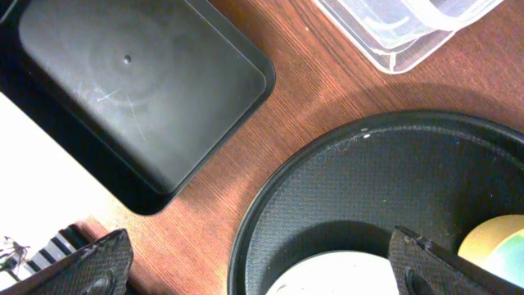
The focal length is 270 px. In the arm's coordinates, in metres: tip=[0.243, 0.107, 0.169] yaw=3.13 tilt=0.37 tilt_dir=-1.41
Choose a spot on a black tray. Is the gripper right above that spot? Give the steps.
Black tray: pixel (155, 74)
Where the gripper would land: (273, 165)
Gap right in the picture ~ -0.121 m
Gap up in the picture ~ 0.093 m
Picture right, in the arm's axes = (cos(yaw), sin(yaw)) = (cos(3.13), sin(3.13)) = (-1.000, 0.012)
Picture up, in the arm's axes = (-sin(yaw), cos(yaw)) = (-0.012, -1.000)
Move = gap right * picture right + gap up * picture up = -0.121 * (-1.000, 0.012) + 0.093 * (-0.012, -1.000) = (0.120, -0.094) m
New position = tip + move = (0.243, 0.107) + (0.120, -0.094) = (0.363, 0.013) m
Length of the move = sqrt(0.120**2 + (-0.094)**2) = 0.152 m
Lined up (within 0.02 m)? 0.152 >= 0.02, so no
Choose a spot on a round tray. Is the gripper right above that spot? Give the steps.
Round tray: pixel (419, 170)
Where the gripper would land: (273, 165)
Gap right in the picture ~ 0.145 m
Gap up in the picture ~ -0.002 m
Picture right, in the arm's axes = (cos(yaw), sin(yaw)) = (cos(3.13), sin(3.13)) = (-1.000, 0.012)
Picture up, in the arm's axes = (-sin(yaw), cos(yaw)) = (-0.012, -1.000)
Move = gap right * picture right + gap up * picture up = 0.145 * (-1.000, 0.012) + (-0.002) * (-0.012, -1.000) = (-0.145, 0.004) m
New position = tip + move = (0.243, 0.107) + (-0.145, 0.004) = (0.098, 0.111) m
Length of the move = sqrt((-0.145)**2 + 0.004**2) = 0.145 m
Lined up (within 0.02 m)? 0.145 >= 0.02, so no
